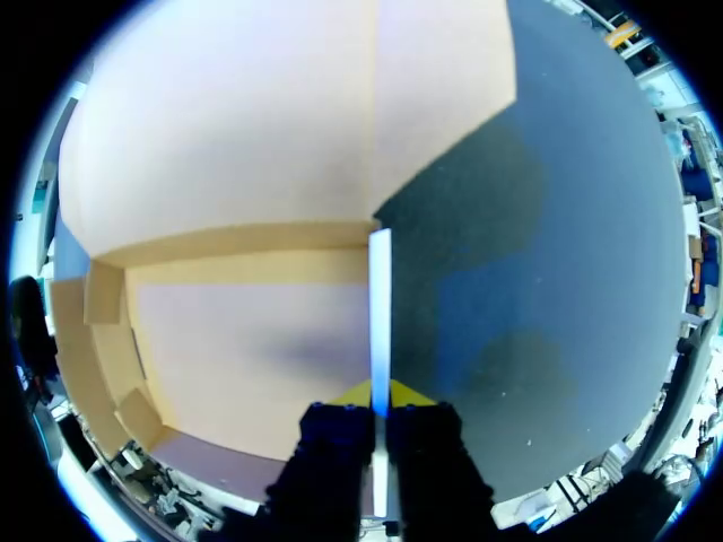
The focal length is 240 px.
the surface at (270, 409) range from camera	114mm
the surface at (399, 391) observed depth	88mm
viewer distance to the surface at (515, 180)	98mm
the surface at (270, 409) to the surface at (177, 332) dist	78mm
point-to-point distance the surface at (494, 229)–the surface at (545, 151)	67mm
